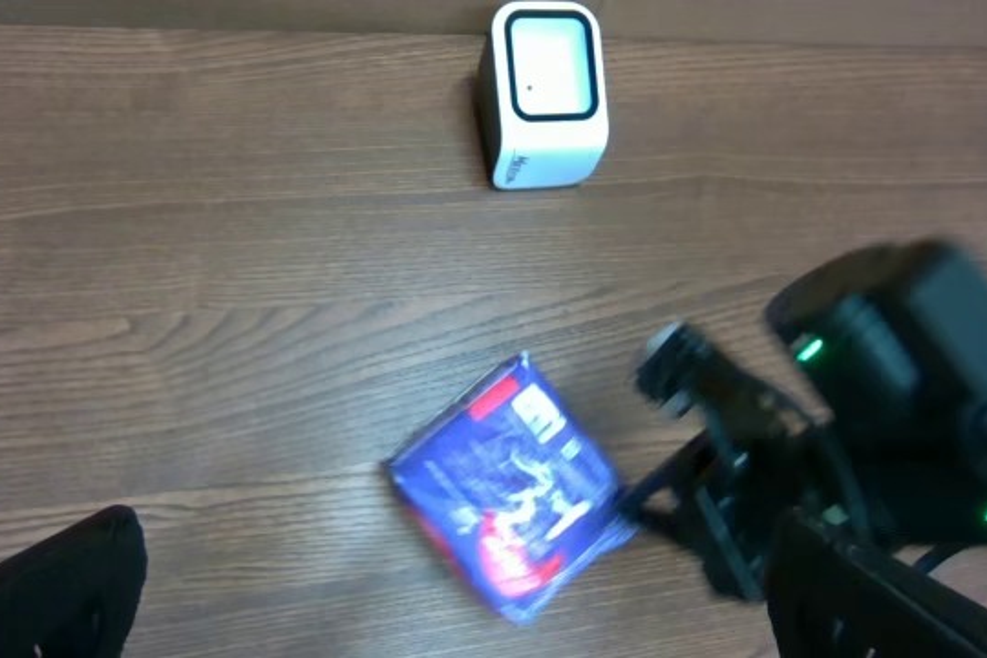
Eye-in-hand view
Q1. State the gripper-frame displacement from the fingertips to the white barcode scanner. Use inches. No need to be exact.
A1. right by 3; up by 2; forward by 17

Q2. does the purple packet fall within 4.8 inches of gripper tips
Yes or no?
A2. No

